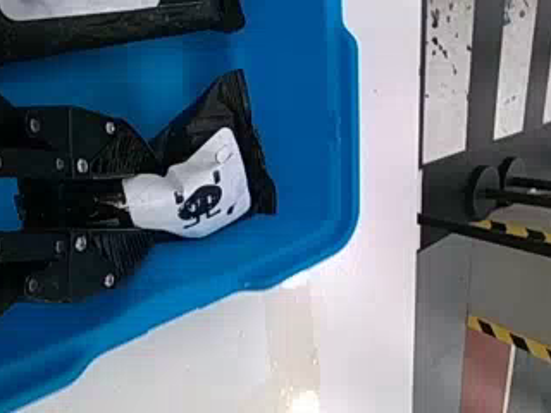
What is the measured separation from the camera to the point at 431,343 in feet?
7.168

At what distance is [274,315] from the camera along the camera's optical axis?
30.4cm

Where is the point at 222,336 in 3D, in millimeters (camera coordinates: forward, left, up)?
(277, 39, -97)

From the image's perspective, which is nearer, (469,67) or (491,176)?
(469,67)

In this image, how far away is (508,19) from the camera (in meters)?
1.995

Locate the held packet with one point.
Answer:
[207, 195]

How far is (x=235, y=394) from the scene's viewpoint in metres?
0.296

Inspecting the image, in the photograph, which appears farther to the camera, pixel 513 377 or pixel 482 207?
pixel 513 377

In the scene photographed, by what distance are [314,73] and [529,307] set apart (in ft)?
7.962

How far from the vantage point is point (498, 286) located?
7.189 feet

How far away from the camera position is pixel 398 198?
37.5cm

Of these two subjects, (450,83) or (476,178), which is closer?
(450,83)

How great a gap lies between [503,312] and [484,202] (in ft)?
2.190

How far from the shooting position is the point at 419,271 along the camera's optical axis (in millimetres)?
1943

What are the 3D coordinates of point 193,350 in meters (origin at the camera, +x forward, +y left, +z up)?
(0.264, 0.058, -0.102)

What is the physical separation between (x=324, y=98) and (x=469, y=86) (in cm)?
201.1

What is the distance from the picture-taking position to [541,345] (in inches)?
81.84

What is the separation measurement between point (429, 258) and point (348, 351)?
1772 mm
